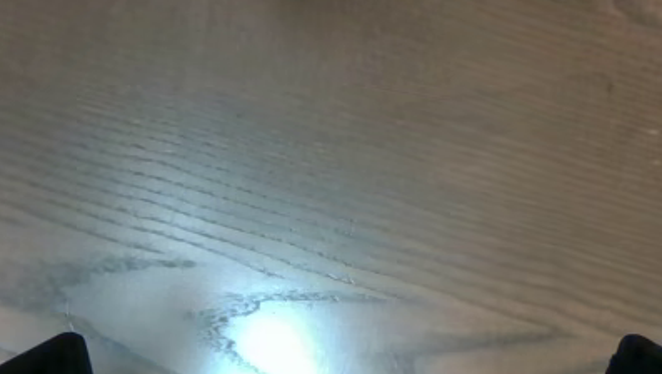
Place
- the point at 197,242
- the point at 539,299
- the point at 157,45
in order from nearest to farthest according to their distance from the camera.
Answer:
the point at 157,45
the point at 197,242
the point at 539,299

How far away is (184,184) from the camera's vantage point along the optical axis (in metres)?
0.28

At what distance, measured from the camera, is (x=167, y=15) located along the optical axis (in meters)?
0.26

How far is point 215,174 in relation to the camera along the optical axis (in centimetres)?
27.9

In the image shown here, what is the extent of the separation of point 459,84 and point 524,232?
9.3cm

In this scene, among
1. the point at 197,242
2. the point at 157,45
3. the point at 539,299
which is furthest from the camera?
the point at 539,299

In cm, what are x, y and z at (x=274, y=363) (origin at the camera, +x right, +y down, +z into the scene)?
(-3.2, 9.9, 30.9)

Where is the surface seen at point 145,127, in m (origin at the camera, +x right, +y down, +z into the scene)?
(-0.092, -0.029, 0.270)

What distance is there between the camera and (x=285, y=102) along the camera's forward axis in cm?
27.3

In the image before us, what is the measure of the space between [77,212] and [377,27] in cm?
17.8

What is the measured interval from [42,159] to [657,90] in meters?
0.32

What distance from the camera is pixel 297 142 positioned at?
0.28 m

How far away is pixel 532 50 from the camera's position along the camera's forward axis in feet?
0.91

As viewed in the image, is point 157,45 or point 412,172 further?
point 412,172

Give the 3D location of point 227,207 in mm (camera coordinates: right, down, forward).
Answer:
(-54, 11, 284)

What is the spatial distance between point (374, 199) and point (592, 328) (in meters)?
0.16

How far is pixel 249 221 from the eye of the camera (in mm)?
287

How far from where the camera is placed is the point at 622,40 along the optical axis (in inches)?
11.00

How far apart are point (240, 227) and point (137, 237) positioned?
53 millimetres

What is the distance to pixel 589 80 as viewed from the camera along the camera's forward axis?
28.4cm

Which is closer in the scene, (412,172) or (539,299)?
(412,172)

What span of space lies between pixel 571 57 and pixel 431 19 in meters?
0.08
